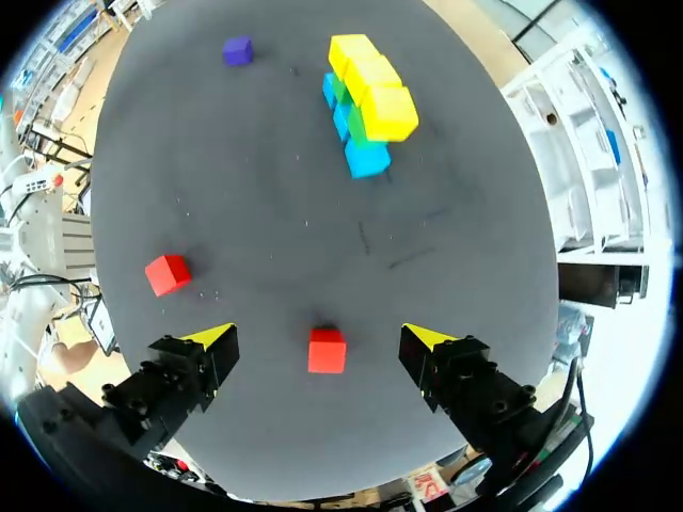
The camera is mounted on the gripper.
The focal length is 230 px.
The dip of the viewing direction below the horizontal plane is 82°.
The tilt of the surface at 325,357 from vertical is 88°.
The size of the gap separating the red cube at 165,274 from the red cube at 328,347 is 123 millimetres.
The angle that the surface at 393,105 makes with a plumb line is 87°.
